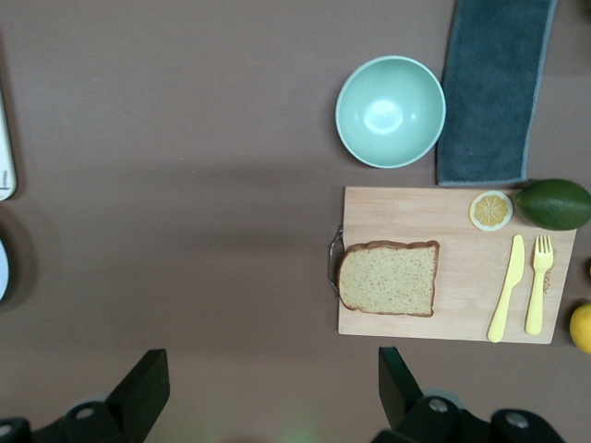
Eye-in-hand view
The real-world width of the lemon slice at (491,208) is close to 2.3 in.
